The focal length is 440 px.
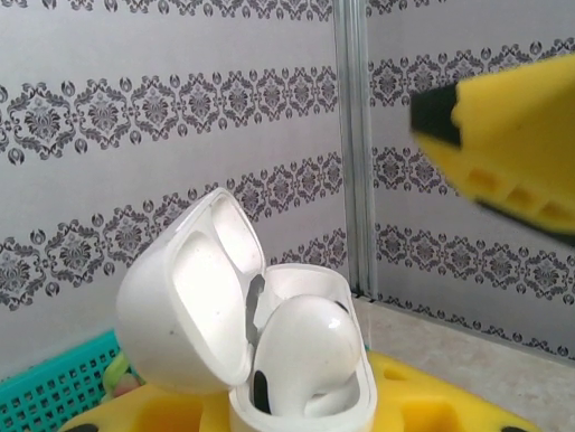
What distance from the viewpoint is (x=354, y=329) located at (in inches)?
2.47

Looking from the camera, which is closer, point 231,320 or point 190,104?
point 231,320

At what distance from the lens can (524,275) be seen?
0.60 metres

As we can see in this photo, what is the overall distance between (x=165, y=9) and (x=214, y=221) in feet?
1.57

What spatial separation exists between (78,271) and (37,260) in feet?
0.14

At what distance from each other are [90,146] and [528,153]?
0.43m

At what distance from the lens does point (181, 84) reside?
51.5 centimetres

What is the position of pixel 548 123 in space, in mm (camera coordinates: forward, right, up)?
(126, 76, 27)

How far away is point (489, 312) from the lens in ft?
2.15

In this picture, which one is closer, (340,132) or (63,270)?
(63,270)

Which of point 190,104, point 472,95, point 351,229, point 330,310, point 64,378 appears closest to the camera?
point 330,310

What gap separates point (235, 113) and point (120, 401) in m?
0.53

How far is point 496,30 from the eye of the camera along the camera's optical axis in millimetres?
547

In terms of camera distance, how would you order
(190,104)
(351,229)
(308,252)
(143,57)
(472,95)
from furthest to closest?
(351,229), (308,252), (190,104), (143,57), (472,95)

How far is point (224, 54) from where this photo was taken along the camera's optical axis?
1.801ft

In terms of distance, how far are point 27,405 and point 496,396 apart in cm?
48.1

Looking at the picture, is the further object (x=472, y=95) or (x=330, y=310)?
(x=472, y=95)

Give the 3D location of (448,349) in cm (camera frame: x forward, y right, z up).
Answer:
(56.8, 21.0, -17.5)

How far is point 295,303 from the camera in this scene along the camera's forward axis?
6.3 centimetres

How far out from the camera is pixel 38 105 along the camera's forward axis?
41.2 centimetres

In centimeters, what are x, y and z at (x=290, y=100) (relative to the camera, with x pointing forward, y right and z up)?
(63.7, 0.4, 16.7)

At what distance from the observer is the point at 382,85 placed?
0.68 meters

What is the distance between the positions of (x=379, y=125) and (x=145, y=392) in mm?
681
